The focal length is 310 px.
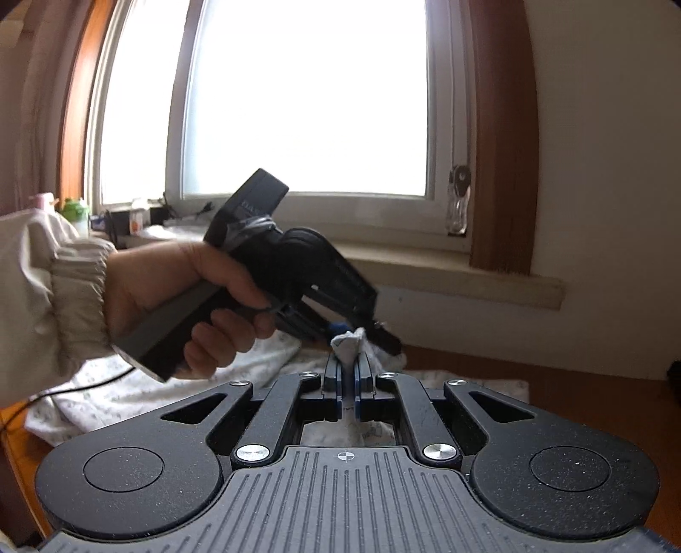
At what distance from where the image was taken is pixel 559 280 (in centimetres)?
30.5

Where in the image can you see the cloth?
(106,395)

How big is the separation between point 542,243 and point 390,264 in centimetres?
18.0

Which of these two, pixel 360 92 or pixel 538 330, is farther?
pixel 360 92

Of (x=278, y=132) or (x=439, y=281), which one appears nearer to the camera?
(x=439, y=281)

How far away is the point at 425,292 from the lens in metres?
0.32

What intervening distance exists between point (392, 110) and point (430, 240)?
20.7cm

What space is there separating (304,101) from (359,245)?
0.906ft

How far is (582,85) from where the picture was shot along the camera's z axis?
242 mm

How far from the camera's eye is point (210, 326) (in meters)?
0.16

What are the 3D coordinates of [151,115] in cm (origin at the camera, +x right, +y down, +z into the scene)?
(-55.9, -48.4, 68.8)

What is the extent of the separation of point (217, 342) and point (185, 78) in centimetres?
69.8

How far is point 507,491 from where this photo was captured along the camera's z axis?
0.135ft

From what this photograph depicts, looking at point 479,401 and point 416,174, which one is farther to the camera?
point 416,174

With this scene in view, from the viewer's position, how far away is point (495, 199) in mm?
316

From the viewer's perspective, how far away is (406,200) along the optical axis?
41.7 centimetres

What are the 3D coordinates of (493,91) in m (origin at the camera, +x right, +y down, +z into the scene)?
(0.172, -0.225, 0.289)

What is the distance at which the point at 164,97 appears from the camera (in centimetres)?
65.2
